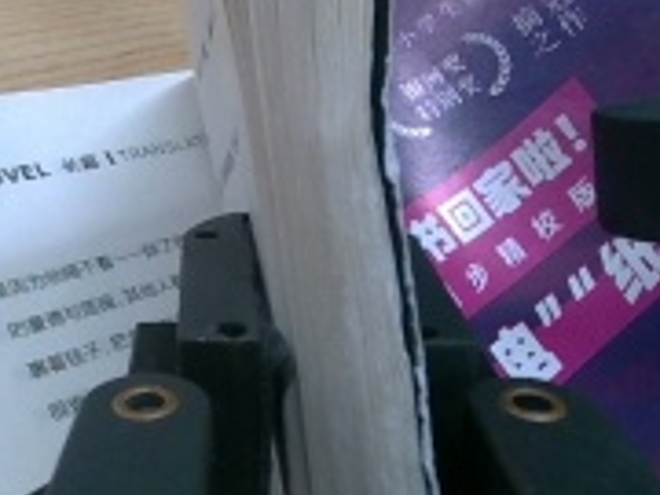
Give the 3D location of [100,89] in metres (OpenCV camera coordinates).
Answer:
(-0.045, -0.031, 0.152)

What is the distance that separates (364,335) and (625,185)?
0.211 feet

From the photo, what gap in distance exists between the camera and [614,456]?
7.1cm

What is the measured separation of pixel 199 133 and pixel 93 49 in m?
0.028

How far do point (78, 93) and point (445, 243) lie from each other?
2.94 inches

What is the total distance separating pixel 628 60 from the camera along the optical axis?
15.4 cm

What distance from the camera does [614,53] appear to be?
152mm

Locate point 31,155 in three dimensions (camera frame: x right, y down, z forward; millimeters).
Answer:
(-53, -16, 137)

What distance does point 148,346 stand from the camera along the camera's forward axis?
9.0cm

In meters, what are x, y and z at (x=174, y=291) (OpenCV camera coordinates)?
(-0.027, 0.007, 0.132)

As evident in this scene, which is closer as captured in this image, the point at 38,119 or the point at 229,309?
the point at 229,309

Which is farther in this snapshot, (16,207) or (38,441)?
(16,207)

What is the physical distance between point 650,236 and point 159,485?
3.51 inches

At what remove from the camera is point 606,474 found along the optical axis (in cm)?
6.8

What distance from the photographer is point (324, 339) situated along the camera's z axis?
8.2 centimetres

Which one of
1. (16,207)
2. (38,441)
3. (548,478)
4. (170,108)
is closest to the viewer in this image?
(548,478)

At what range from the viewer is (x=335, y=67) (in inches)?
3.17

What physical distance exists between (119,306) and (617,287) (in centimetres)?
8.1

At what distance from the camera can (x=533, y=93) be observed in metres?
0.150

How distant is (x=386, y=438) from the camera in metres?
0.077

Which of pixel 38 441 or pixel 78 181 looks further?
pixel 78 181

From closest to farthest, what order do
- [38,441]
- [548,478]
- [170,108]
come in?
[548,478] < [38,441] < [170,108]
